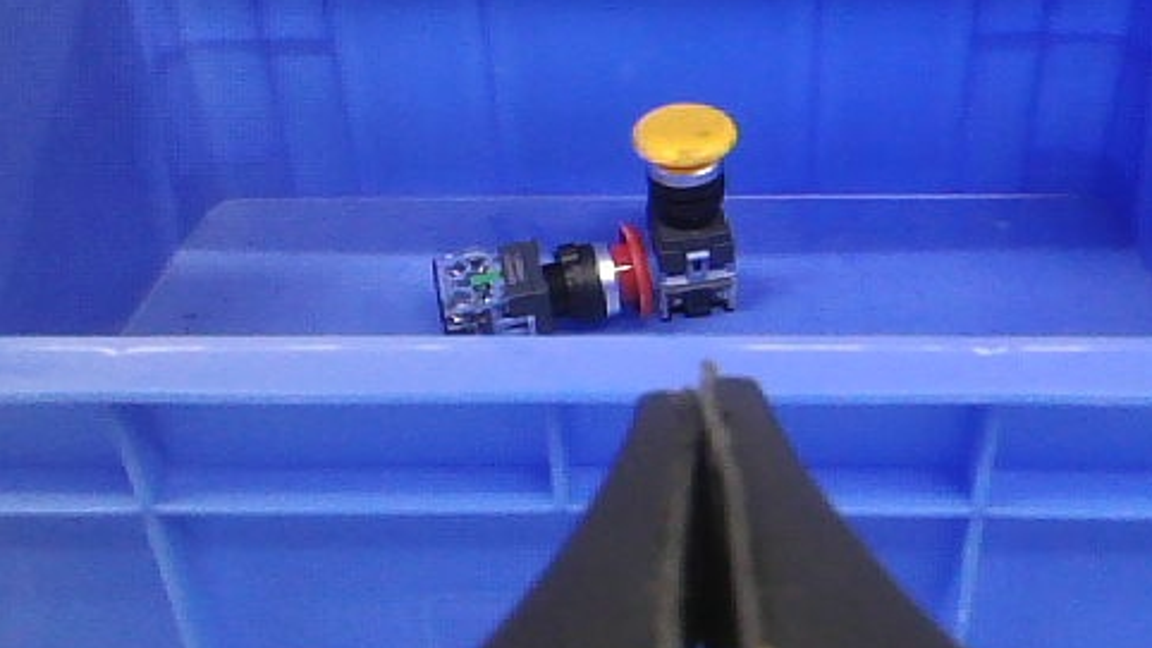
true width of the yellow button at (682, 137)	0.04 m
camera depth of the yellow button at (682, 137)	0.42 m
